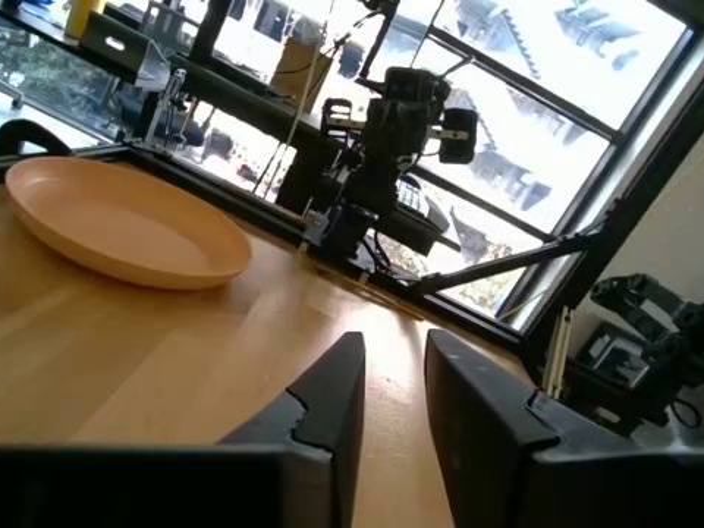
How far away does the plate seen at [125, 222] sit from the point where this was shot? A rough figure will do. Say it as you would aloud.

five hundred twenty-six millimetres

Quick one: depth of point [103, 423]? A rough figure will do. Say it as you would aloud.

two hundred seventy-four millimetres

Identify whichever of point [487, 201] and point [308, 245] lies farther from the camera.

point [487, 201]

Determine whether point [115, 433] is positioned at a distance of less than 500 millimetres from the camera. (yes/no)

yes

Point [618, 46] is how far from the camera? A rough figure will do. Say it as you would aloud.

two thousand six hundred forty-two millimetres

